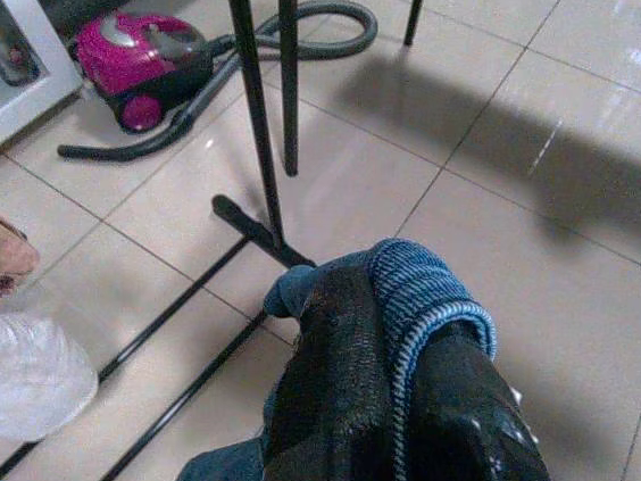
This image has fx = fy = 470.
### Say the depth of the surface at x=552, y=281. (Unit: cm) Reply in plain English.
About 91.4 centimeters from the camera.

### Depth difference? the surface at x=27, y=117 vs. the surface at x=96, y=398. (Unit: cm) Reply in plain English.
Approximately 22.1 centimeters.

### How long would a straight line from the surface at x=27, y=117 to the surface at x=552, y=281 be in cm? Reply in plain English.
I get 115.9 centimeters.

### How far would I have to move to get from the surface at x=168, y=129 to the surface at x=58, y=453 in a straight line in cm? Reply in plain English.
67.0 centimeters or so.

